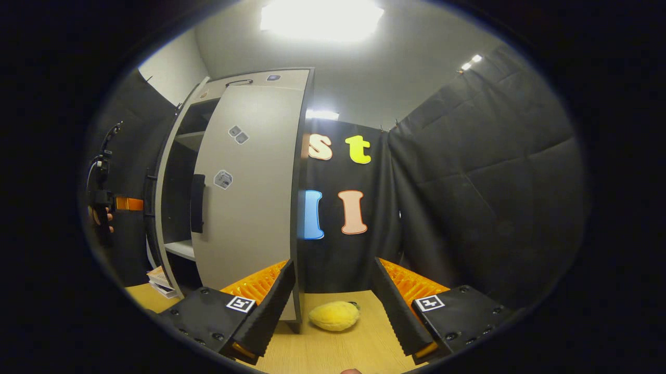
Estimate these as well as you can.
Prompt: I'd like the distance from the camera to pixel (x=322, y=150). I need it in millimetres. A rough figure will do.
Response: 1021 millimeters

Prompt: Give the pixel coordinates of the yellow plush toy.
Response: (x=333, y=315)

